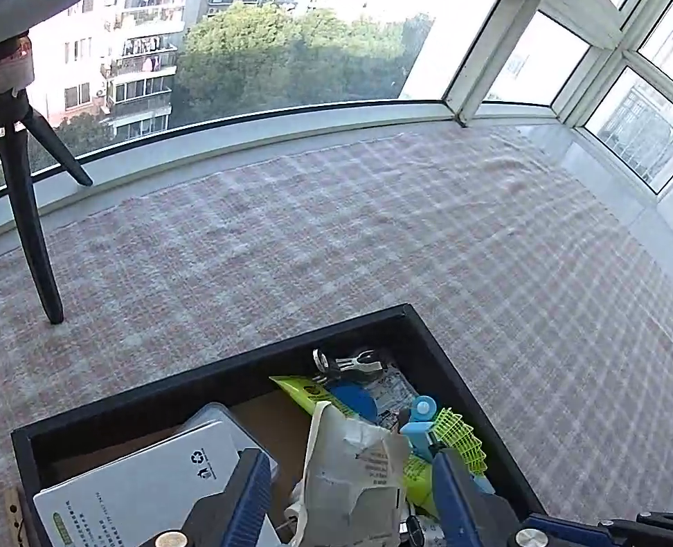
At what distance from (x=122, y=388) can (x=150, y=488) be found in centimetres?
12.1

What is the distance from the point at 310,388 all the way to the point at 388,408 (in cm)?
6.5

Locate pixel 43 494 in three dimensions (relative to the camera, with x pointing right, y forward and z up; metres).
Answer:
(-0.156, 0.161, -0.106)

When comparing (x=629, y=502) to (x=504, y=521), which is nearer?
(x=504, y=521)

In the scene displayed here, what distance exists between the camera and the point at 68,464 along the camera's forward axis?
225 millimetres

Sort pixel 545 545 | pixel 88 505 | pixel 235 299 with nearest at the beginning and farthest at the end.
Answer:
pixel 545 545 → pixel 88 505 → pixel 235 299

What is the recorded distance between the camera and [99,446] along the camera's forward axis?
23.7cm

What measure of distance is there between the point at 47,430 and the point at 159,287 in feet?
0.54

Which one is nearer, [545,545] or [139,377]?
[545,545]

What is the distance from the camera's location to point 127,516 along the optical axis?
6.76 inches

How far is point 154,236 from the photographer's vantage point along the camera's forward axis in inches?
14.99

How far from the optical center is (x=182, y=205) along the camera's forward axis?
0.42 m

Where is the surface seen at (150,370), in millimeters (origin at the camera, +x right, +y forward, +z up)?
(-143, 297, -69)

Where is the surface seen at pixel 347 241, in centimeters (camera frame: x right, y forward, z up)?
(1.2, 44.8, 3.4)

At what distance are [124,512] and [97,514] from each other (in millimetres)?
15

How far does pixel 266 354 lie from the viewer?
0.946ft

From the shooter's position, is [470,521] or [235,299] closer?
[470,521]

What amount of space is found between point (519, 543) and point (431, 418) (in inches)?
9.47

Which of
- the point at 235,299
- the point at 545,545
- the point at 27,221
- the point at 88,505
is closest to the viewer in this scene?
the point at 545,545

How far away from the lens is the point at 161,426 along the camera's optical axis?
0.26 meters

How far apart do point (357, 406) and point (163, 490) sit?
16.7cm

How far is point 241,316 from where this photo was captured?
35.1 cm

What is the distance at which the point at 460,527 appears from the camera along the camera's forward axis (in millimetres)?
78
